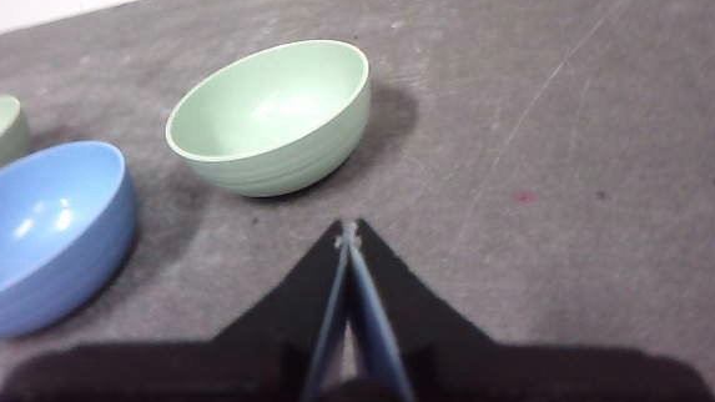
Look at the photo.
[INFO] the blue bowl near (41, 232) lateral offset from jaws: left by 20 centimetres
[INFO] axial distance tip to the blue bowl: 21 centimetres
